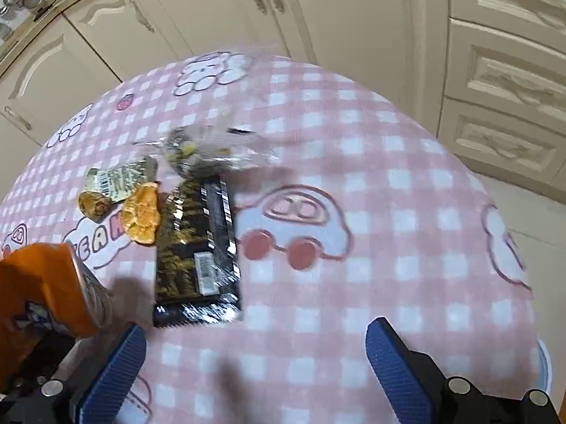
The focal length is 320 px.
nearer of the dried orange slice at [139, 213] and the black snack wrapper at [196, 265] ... the black snack wrapper
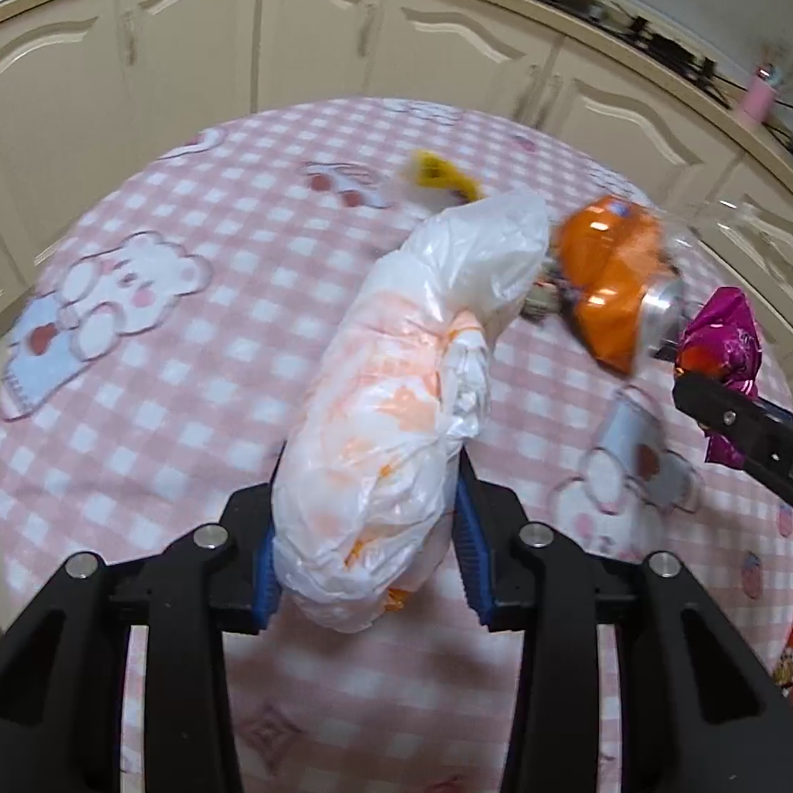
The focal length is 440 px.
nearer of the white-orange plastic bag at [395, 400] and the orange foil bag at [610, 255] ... the white-orange plastic bag
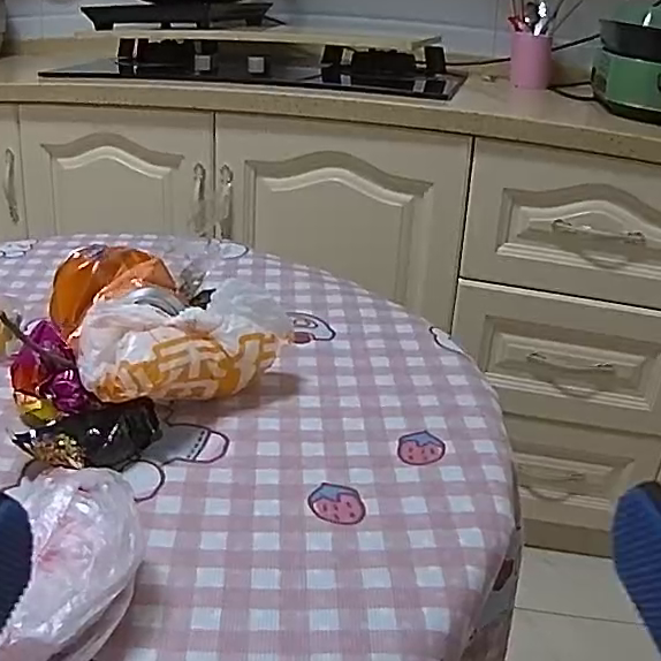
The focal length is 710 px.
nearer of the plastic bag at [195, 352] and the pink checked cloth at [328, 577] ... the pink checked cloth
